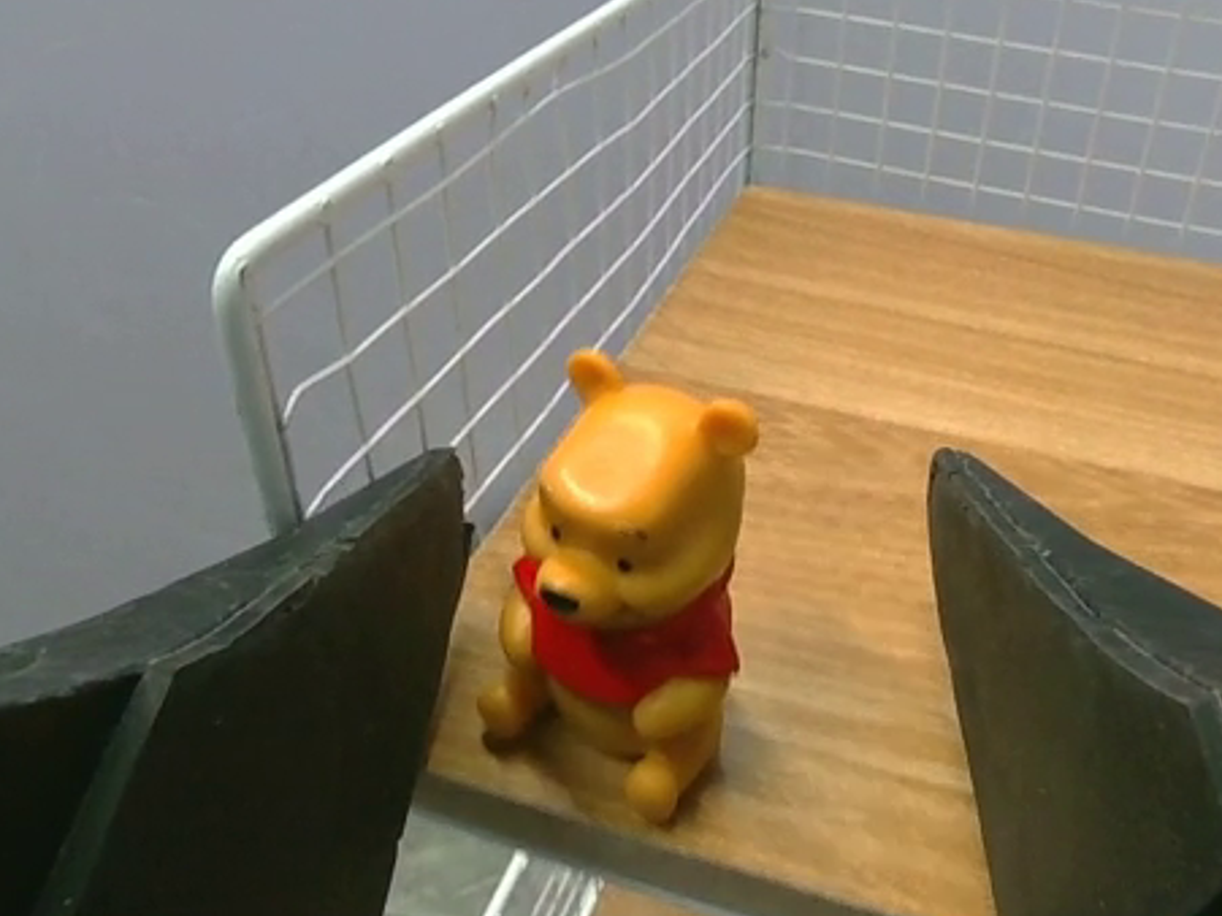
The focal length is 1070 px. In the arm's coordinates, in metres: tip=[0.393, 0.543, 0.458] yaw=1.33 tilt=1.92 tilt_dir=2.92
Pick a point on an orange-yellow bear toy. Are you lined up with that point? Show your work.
Orange-yellow bear toy: at (616, 621)
Spot straight below the gripper: (690, 592)
Gap right in the image ≈ -0.006 m
Gap up in the image ≈ -0.037 m
Image right, in the arm's axes = (cos(yaw), sin(yaw)) = (cos(1.33), sin(1.33)) = (0.238, 0.971)
Image up, in the arm's axes = (-sin(yaw), cos(yaw)) = (-0.971, 0.238)
Move = gap right · image right + gap up · image up = -0.006 · (0.238, 0.971) + (-0.037) · (-0.971, 0.238) = (0.034, -0.015) m
Goal = tip + move = (0.393, 0.543) + (0.034, -0.015) = (0.427, 0.528) m
Distance to move = √(0.034² + (-0.015)²) = 0.037 m
Lined up (within 0.02 m)? 0.037 ≥ 0.02, so no
